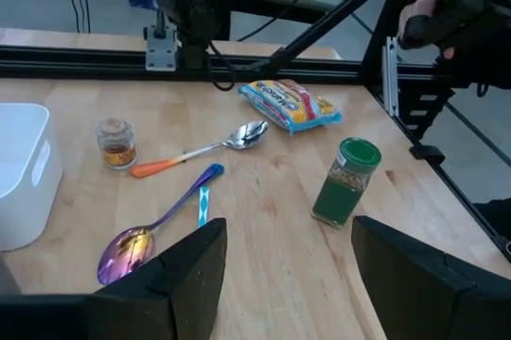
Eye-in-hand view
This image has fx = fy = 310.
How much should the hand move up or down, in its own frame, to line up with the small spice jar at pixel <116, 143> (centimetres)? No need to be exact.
The gripper's vertical error to the small spice jar at pixel <116, 143>, expressed in its own frame, is 4 centimetres down.
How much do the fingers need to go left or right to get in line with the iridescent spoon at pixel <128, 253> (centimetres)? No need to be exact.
14 centimetres left, approximately.
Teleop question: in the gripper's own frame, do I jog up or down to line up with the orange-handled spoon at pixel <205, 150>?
In gripper coordinates, the vertical direction toward the orange-handled spoon at pixel <205, 150> is down.
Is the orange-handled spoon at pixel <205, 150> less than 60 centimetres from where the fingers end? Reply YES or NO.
YES
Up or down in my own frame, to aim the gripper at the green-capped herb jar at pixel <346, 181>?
For pointing at the green-capped herb jar at pixel <346, 181>, the required vertical shift in the tool frame is down.
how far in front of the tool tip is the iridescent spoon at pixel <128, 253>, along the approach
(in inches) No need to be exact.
6 inches forward.
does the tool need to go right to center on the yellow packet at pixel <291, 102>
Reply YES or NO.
YES
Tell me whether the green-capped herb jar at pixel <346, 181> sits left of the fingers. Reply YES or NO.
NO
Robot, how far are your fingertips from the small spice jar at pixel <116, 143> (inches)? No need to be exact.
About 12 inches from the small spice jar at pixel <116, 143>.
